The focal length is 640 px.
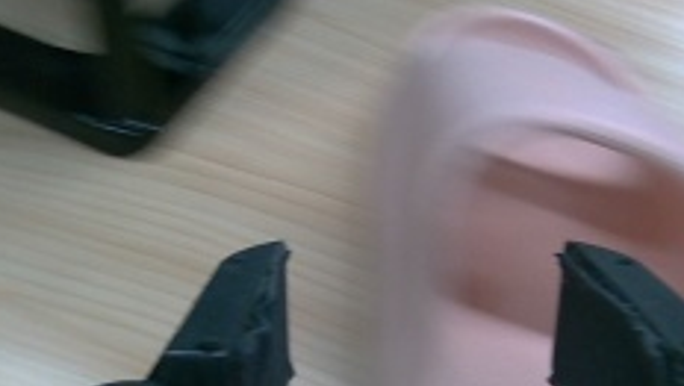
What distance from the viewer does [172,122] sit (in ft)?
0.76

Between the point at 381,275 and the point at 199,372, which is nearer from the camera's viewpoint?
the point at 199,372

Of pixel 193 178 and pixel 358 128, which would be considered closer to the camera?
pixel 193 178

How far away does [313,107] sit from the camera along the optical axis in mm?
253

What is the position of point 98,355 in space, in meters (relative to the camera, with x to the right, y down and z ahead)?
(-0.066, 0.044, 0.174)

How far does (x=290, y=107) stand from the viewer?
0.824ft

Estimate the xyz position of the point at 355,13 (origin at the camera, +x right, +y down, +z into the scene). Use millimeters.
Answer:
(7, -81, 299)

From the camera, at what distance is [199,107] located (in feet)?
0.80

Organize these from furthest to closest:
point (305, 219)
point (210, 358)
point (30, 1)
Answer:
point (30, 1), point (305, 219), point (210, 358)

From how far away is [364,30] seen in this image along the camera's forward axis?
29.1 cm

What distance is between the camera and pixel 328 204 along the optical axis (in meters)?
0.22

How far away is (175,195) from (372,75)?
10.1 centimetres

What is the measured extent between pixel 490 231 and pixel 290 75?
0.12m

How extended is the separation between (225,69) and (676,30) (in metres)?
0.23

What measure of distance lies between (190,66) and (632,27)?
21.9cm

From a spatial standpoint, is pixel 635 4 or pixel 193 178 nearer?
pixel 193 178

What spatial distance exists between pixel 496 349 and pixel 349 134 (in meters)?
0.10

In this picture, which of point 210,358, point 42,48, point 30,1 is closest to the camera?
point 210,358

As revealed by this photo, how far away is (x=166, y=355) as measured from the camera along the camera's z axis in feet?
0.23

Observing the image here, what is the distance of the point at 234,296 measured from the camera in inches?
3.37

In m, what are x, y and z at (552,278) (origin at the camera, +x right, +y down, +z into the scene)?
(0.063, 0.026, 0.188)

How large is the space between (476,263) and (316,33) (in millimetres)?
140

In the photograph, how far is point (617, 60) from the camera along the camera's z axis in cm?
30.1
